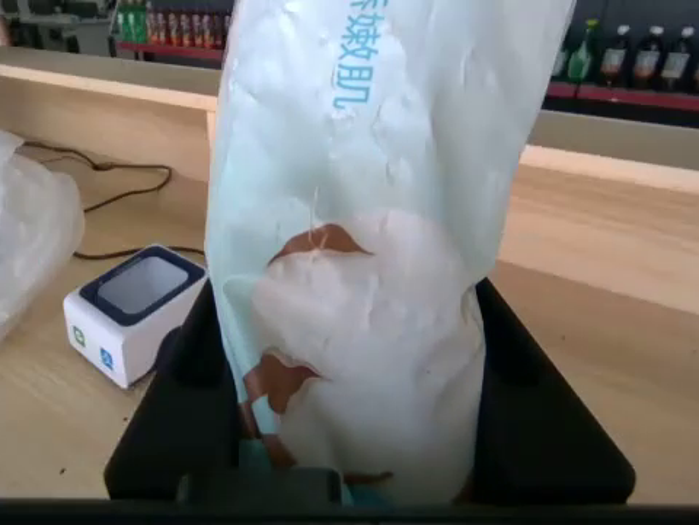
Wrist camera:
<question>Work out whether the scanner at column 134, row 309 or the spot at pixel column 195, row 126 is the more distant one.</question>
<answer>The spot at pixel column 195, row 126</answer>
